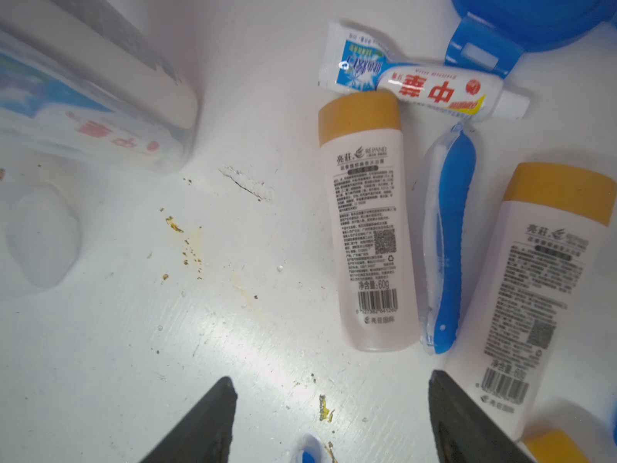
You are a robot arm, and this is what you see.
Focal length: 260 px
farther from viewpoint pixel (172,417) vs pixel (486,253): pixel (172,417)
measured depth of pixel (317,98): 15.8 centimeters
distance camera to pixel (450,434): 7.2 centimeters
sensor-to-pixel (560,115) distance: 13.0 centimeters
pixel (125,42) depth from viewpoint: 11.6 centimeters
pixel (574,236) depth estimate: 10.9 centimeters
